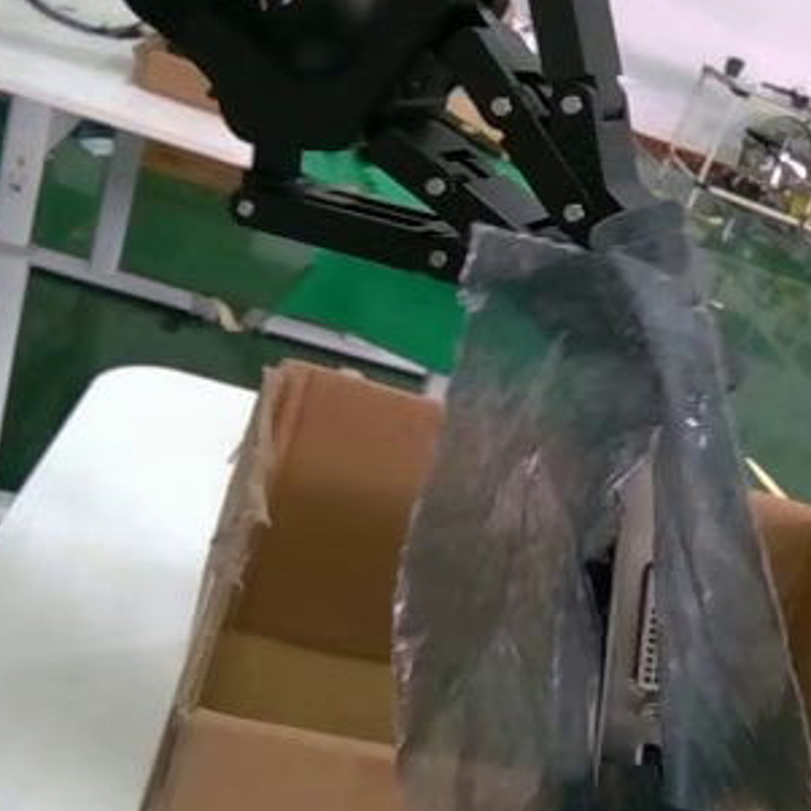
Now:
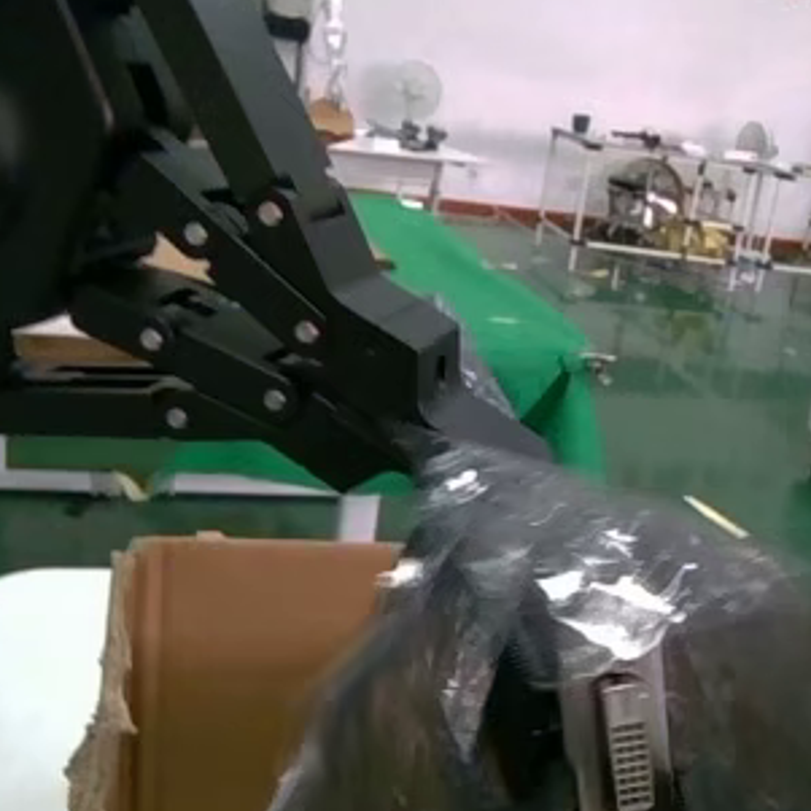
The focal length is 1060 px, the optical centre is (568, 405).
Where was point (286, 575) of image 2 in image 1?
[410, 426]
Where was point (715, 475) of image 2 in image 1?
[778, 445]
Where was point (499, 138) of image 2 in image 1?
[649, 63]
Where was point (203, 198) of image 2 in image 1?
[514, 77]
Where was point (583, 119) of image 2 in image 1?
[737, 63]
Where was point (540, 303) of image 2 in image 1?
hidden
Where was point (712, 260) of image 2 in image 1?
out of view
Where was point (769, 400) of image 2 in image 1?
out of view
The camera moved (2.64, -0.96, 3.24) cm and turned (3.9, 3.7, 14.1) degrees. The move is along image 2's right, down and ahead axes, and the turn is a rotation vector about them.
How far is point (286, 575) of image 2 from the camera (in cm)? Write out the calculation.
Match in image 1: (410, 426)
Lens distortion: small
Without the rotation = (410, 426) rotated by (-3.9, -3.7, -14.1) degrees = (358, 545)
Parallax in x = 358 - 286 = 72 px
Pixels from centre = 358 - 568 = -210 px
Depth = (focal length * move right - pixels from centre * move ahead) / parallax = (1060 * 2.64 - (-210) * 3.24) / 72 = (2798.4 - (-680.4)) / 72 = 3478.8 / 72 = 48.3 cm
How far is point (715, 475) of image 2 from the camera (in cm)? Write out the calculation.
Match in image 1: (778, 445)
Lens distortion: small
Without the rotation = (778, 445) rotated by (-3.9, -3.7, -14.1) degrees = (721, 472)
Parallax in x = 721 - 715 = 6 px, too small to triangulate
Depth ~ 313.6 cm
